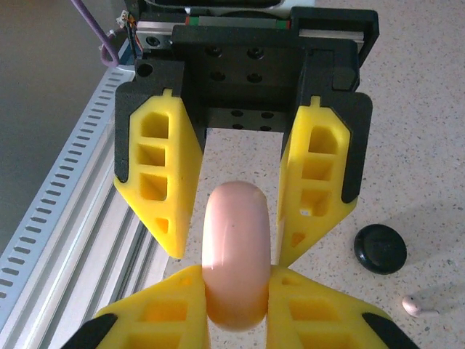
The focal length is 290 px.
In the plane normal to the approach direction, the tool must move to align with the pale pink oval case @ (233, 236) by 0.1 inches left and 0.9 inches up.
